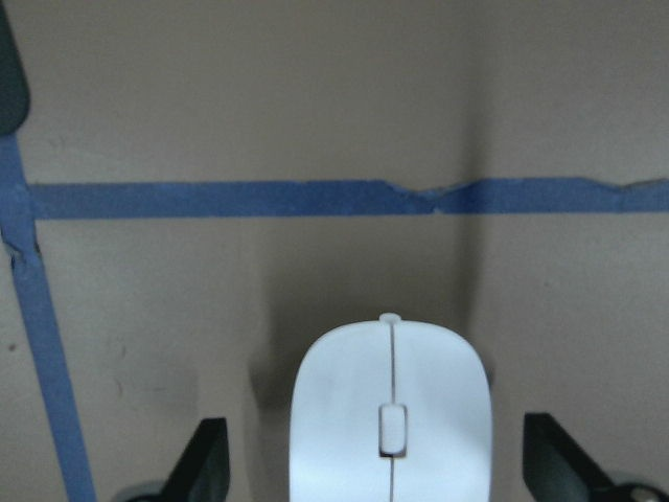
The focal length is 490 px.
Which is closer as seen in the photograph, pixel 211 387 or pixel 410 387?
pixel 410 387

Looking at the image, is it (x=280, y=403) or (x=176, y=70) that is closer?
(x=176, y=70)

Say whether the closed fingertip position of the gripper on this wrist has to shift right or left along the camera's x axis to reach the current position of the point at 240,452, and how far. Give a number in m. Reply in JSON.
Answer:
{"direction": "left", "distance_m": 0.043}

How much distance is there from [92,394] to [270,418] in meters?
0.057

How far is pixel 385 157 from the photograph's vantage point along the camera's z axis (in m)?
0.129

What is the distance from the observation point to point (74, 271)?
140mm

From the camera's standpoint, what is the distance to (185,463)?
0.389ft

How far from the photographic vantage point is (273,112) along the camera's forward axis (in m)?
0.125

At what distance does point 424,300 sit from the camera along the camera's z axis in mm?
142

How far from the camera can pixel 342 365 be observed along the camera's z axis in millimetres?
131

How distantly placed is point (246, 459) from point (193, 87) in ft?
0.385

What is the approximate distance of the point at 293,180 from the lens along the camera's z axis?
0.131m

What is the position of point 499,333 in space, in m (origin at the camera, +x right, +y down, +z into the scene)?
(0.049, 0.025, 0.146)

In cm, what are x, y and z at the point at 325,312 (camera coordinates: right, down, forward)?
(-0.3, 1.8, 14.4)

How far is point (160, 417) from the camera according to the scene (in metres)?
0.156

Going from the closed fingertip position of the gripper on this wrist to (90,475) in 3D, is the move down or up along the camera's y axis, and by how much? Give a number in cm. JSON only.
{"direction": "down", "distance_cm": 1.8}

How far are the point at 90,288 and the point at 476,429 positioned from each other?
4.57 inches

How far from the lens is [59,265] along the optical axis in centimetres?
13.9

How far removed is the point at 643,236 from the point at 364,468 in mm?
101

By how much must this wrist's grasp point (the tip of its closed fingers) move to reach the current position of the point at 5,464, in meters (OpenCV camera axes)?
(-0.124, 0.015, 0.003)

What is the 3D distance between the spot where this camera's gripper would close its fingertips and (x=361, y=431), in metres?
0.031

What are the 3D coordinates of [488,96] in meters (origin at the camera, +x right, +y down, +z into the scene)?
(0.039, -0.039, 0.124)

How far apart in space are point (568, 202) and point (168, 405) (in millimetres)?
134

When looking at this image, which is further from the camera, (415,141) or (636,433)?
(636,433)
